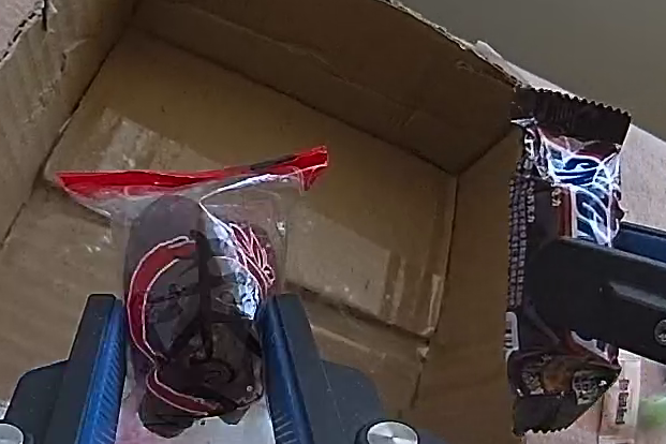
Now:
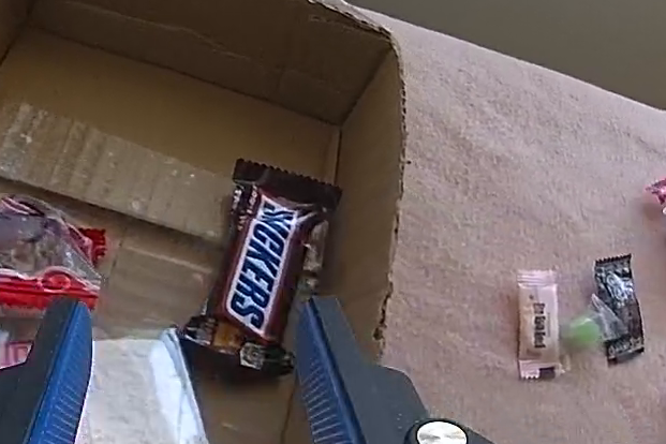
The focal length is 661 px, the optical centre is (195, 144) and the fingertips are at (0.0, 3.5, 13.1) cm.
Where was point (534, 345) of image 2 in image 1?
[615, 421]
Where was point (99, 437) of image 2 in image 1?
out of view
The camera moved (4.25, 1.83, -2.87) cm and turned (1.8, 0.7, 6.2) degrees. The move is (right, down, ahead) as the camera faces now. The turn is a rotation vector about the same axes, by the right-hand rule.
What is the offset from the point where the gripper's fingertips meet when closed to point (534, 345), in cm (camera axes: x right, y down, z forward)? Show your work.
Match in image 1: (615, 421)
Lens distortion: too large to triangulate
Estimated depth ≈ 24.9 cm
Right of the camera ≈ 14.7 cm
Down from the camera ≈ 8.7 cm
From the fingertips = (right, down, depth) - fingertips = (14.7, 8.7, 24.9) - (0.0, 3.5, 13.1) = (14.7, 5.2, 11.8) cm
If I closed now, would that point be between the fingertips? no
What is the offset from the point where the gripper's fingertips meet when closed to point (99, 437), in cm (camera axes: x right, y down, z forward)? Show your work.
Match in image 1: out of view, so can't triangulate
Estimated depth ≈ 17.0 cm
Right of the camera ≈ -2.7 cm
Down from the camera ≈ 8.2 cm
From the fingertips = (right, down, depth) - fingertips = (-2.7, 8.2, 17.0) - (0.0, 3.5, 13.1) = (-2.7, 4.7, 3.9) cm
If I closed now, would that point be between the fingertips? no
